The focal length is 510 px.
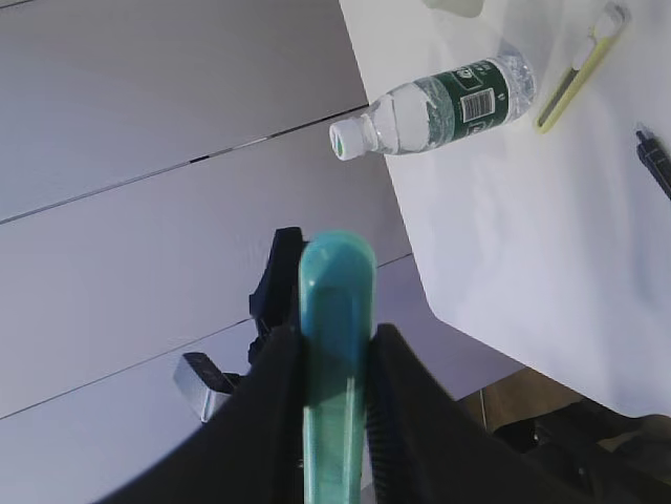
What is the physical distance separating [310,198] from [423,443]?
1.102 meters

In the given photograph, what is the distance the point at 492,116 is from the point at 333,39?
0.787 meters

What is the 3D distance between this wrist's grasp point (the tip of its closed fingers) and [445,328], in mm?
1209

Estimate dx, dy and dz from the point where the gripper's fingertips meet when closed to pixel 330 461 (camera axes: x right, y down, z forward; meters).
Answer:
(0.000, 0.028, 0.001)

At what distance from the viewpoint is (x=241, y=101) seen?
1.112 meters

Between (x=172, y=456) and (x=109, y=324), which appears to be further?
(x=109, y=324)

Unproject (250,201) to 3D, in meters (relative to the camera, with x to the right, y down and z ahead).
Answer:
(-0.192, -0.069, 1.135)

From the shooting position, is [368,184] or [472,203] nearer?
[472,203]

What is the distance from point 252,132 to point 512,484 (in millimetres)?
1109

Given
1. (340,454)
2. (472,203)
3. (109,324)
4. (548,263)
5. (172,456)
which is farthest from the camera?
(109,324)

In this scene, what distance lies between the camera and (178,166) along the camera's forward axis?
42.98 inches

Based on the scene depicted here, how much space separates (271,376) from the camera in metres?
0.092

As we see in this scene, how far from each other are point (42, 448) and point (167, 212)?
552 millimetres

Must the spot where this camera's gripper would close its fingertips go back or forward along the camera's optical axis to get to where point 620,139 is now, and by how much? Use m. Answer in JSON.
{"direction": "forward", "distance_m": 0.259}

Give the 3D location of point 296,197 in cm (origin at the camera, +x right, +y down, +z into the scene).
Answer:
(-9.2, -7.7, 115.9)

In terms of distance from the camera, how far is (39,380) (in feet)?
3.500

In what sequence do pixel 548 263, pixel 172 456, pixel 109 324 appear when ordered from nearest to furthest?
pixel 172 456 < pixel 548 263 < pixel 109 324

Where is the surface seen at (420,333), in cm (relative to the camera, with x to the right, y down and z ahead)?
(20.6, 24.8, 126.6)

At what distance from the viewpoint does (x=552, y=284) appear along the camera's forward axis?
520mm

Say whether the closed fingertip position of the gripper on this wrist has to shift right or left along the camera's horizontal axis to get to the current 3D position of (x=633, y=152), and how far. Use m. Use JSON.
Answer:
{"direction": "right", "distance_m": 0.214}

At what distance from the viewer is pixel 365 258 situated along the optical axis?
103 mm

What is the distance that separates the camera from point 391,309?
124.3 cm

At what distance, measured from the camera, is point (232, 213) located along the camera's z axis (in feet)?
3.701

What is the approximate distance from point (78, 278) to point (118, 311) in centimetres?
10.5

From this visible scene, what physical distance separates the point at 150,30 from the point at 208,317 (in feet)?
1.996

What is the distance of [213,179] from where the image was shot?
111.1cm

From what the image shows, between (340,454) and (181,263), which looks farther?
(181,263)
